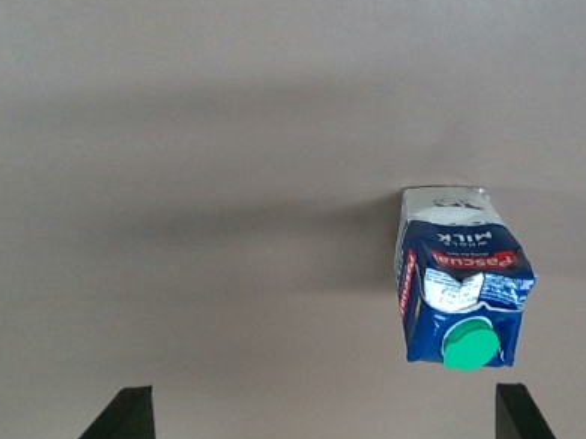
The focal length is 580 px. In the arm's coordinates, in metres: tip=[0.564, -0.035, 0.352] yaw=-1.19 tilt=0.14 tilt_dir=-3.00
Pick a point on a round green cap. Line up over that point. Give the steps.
Round green cap: pixel (471, 345)
Spot straight below the gripper: (359, 151)
Offset right in the picture ≈ 0.069 m
Offset up in the picture ≈ -0.075 m
Picture right, in the arm's axes = (cos(yaw), sin(yaw)) = (cos(-1.19), sin(-1.19)) = (0.372, -0.928)
Picture up, in the arm's axes = (-sin(yaw), cos(yaw)) = (0.928, 0.372)
Move = offset right · picture right + offset up · picture up = 0.069 · (0.372, -0.928) + (-0.075) · (0.928, 0.372) = (-0.044, -0.092) m
Target = tip + move = (0.564, -0.035) + (-0.044, -0.092) = (0.520, -0.127) m
Length of the move = √((-0.044)² + (-0.092)²) = 0.102 m
Already lined up (within 0.02 m)? 0.102 ≥ 0.02, so no
